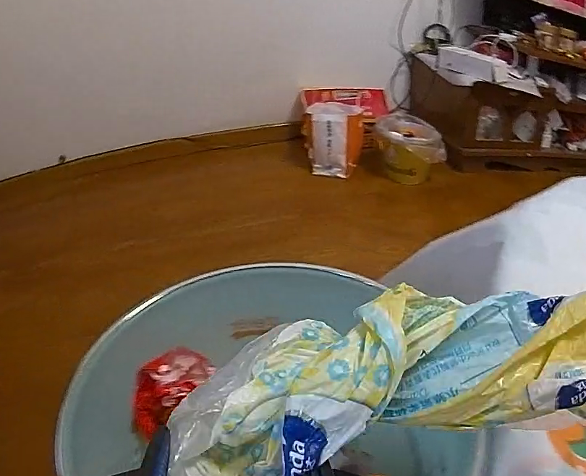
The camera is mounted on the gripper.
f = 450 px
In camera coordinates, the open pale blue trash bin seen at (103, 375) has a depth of 0.24 m.
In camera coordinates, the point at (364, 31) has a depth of 1.82 m.
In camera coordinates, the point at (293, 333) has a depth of 0.11 m.
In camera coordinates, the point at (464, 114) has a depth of 1.64 m.
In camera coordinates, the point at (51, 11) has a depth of 1.46 m.
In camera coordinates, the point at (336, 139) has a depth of 1.64 m.
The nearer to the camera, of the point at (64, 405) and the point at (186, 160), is the point at (64, 405).
